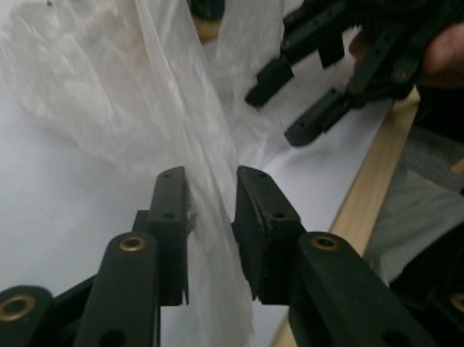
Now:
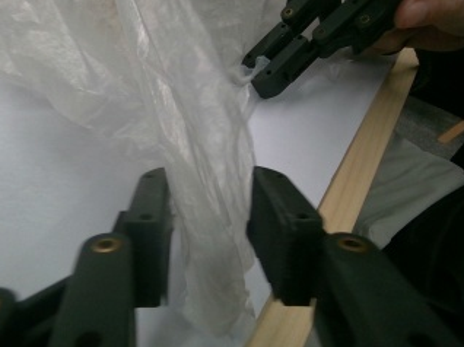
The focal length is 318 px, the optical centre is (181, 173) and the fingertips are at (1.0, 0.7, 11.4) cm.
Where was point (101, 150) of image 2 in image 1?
[122, 185]
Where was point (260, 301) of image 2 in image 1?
[271, 328]
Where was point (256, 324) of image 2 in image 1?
out of view
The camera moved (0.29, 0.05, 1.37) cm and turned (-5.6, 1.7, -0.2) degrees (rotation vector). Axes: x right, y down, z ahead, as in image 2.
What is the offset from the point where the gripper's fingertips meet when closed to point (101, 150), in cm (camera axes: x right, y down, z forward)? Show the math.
Same point in image 1: (122, 185)
Lens distortion: small, but there's too little parallax to triangulate reliably
Estimated depth ~ 17.3 cm
Right of the camera = (x - centre x) * depth / focal length = (101 - 181) * 17.3 / 318 = -4.4 cm
Down from the camera = (y - centre y) * depth / focal length = (150 - 173) * 17.3 / 318 = -1.3 cm
Offset = (right, down, depth) - fingertips = (-4.4, -1.3, 17.3) - (1.0, 0.7, 11.4) = (-5.4, -2.0, 5.9) cm
Between the fingers? no
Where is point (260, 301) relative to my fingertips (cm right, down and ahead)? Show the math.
Same point in image 1: (271, 328)
Lens distortion: small
Without the rotation = (271, 328) rotated by (5.6, -1.7, 0.2) degrees = (257, 290)
Parallax in y = 290 - 301 = -11 px
Pixels from centre = 290 - 173 = 117 px
Depth = (focal length * move down - pixels from centre * move ahead) / parallax = (318 * 0.05 - 117 * 1.37) / (-11) = (15.9 - 160.29) / (-11) = -144.39 / (-11) = 13.1 cm
Right of the camera = (x - centre x) * depth / focal length = (260 - 181) * 13.1 / 318 = 3.3 cm
Down from the camera = (y - centre y) * depth / focal length = (301 - 173) * 13.1 / 318 = 5.3 cm
Offset = (right, down, depth) - fingertips = (3.3, 5.3, 13.1) - (1.0, 0.7, 11.4) = (2.3, 4.6, 1.7) cm
Between the fingers? no
